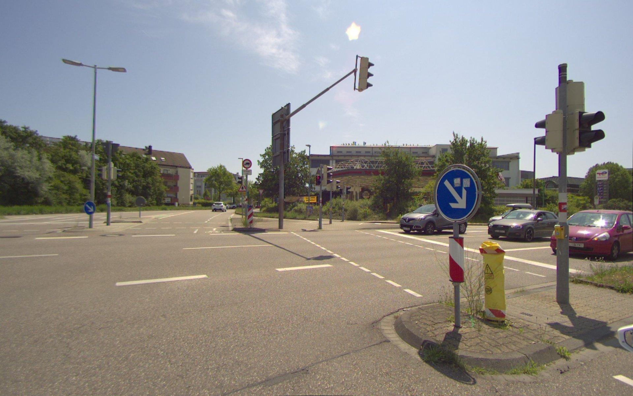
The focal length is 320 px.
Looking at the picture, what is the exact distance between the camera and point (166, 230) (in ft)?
44.8

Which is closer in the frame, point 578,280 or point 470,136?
point 578,280

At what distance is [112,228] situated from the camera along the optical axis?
13.4 m

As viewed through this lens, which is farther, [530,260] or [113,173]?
[113,173]

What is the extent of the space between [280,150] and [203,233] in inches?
254

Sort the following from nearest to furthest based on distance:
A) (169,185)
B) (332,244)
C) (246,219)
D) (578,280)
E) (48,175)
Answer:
(578,280)
(332,244)
(246,219)
(48,175)
(169,185)

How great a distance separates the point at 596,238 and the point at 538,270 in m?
4.17

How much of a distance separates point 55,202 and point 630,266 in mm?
53492

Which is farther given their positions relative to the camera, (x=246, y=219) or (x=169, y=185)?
(x=169, y=185)

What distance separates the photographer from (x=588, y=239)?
1004 cm

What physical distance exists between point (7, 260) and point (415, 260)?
361 inches

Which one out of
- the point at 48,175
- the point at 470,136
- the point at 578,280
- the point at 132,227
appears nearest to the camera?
the point at 578,280

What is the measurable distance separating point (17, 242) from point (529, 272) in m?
13.5

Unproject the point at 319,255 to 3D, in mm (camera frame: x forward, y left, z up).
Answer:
(8779, -22, -1443)

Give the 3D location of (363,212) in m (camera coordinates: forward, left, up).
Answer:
(32.23, -4.45, -1.14)

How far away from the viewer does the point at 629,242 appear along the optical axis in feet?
35.5

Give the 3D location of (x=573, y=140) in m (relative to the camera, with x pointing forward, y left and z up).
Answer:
(5.09, -3.99, 0.91)

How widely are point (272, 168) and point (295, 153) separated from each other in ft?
12.1

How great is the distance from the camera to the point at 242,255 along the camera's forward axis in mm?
8576

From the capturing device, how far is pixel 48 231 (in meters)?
12.1

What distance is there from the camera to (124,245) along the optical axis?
370 inches

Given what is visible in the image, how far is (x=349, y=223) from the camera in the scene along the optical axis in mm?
20103

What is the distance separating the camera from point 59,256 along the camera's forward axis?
751 centimetres
